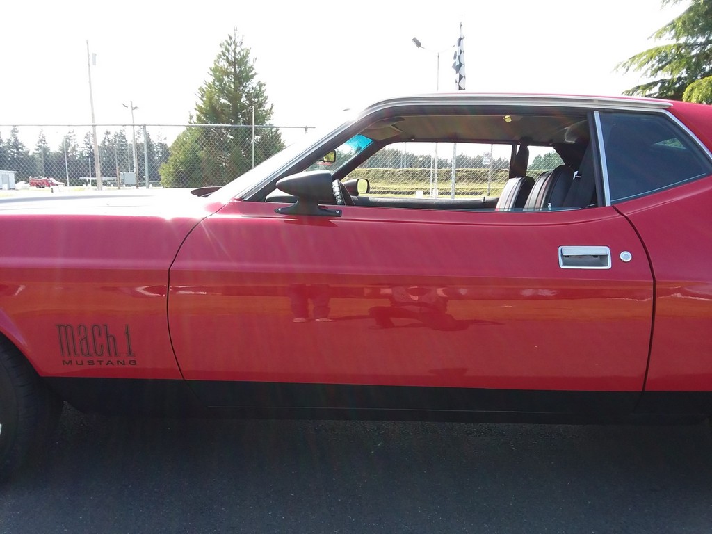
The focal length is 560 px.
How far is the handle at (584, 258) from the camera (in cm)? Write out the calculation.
Endpoints: (558, 257), (611, 257)
True size ≈ 14.4 cm
Size in the image = 611 − 558 = 53 px
Depth = focal length × true size ÷ size in the image = 560 × 14.4 ÷ 53 = 152.2 cm
